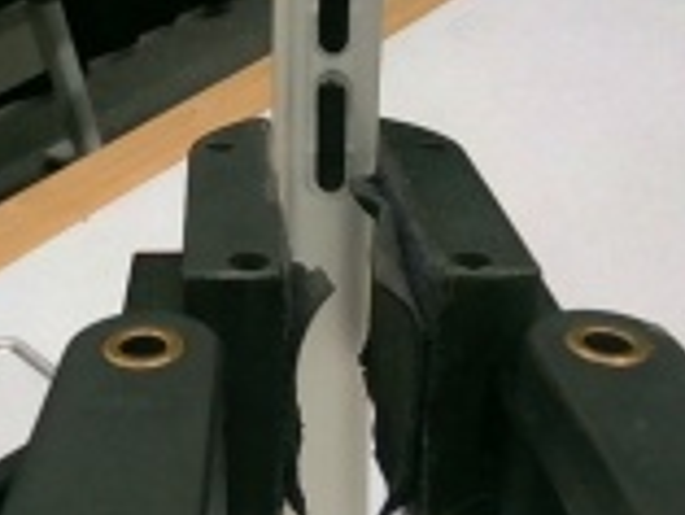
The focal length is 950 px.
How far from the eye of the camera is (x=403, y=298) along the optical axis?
93 millimetres

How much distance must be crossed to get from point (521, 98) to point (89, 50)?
81.37 inches

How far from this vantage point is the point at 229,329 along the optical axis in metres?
0.085

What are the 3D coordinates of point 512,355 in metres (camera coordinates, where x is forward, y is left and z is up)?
(0.088, -0.015, -0.009)

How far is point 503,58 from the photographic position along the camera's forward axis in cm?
56.8

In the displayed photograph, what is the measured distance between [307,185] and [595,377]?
0.040 m

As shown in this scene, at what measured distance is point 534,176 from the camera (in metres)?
0.454

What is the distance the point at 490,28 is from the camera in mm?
614

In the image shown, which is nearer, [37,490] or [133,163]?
[37,490]

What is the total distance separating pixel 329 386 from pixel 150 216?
374mm

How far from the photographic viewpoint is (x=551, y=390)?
0.076 metres

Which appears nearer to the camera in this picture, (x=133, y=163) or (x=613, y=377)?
(x=613, y=377)

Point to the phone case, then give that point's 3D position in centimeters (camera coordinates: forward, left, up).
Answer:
[329, 154], at (10.3, 0.2, 1.1)

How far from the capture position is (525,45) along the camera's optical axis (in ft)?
1.900

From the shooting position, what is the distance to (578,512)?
7.2cm

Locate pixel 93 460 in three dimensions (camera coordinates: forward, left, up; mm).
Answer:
(64, 17, -14)

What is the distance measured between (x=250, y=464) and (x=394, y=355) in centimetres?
1.9

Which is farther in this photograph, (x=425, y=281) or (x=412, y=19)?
(x=412, y=19)
